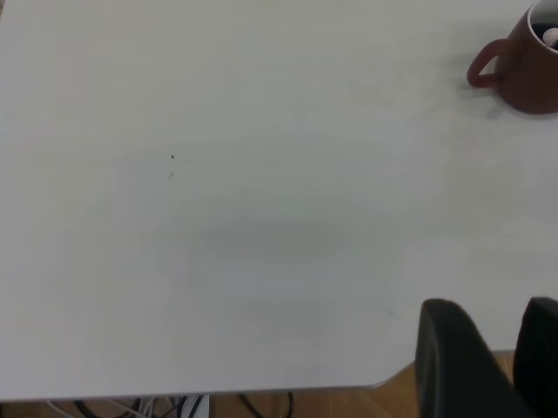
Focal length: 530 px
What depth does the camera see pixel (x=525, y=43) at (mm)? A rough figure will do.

501

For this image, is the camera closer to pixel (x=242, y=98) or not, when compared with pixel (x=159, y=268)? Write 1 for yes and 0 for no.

0

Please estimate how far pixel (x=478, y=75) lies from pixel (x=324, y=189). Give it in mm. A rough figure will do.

198

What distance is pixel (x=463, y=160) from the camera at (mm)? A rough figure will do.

535

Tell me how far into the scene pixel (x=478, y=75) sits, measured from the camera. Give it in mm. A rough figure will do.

550

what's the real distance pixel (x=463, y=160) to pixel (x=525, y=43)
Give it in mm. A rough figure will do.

119

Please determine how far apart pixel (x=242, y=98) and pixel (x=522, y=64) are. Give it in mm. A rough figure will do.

281

